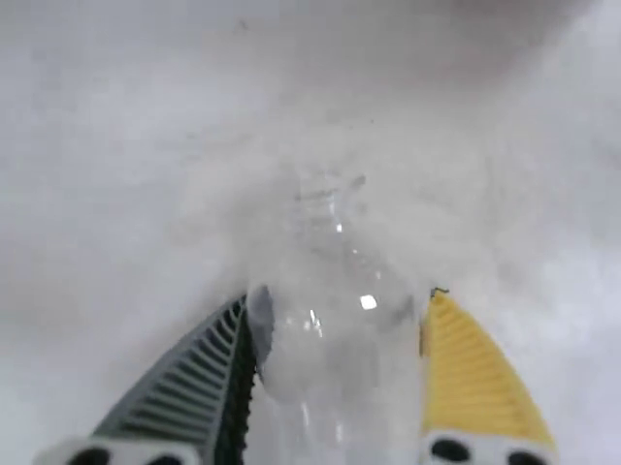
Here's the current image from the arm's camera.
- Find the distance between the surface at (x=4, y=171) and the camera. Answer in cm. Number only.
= 11.5
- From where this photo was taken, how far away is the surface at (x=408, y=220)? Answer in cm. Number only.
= 12.4
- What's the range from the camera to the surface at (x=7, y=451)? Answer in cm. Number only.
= 13.6
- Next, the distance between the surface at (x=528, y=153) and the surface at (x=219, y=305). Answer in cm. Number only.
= 9.7
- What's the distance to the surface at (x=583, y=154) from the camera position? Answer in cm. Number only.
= 12.1
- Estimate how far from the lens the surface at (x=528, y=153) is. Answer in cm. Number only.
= 12.0
